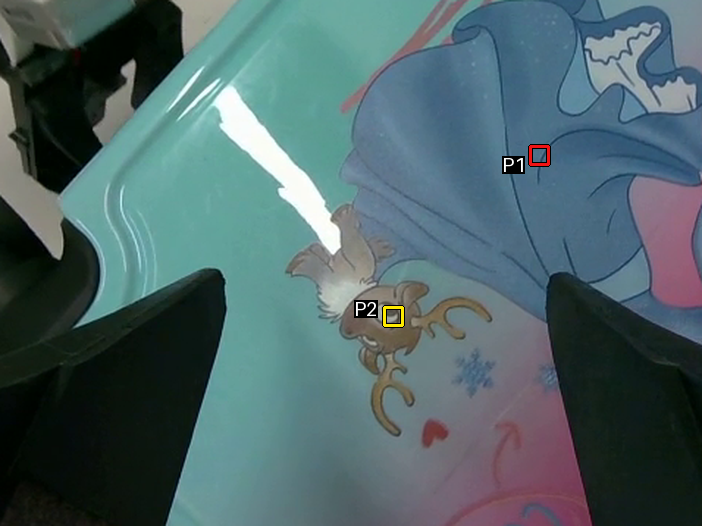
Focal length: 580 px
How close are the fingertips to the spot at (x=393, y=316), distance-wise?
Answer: 5.3 centimeters
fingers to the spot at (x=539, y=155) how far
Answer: 8.9 centimeters
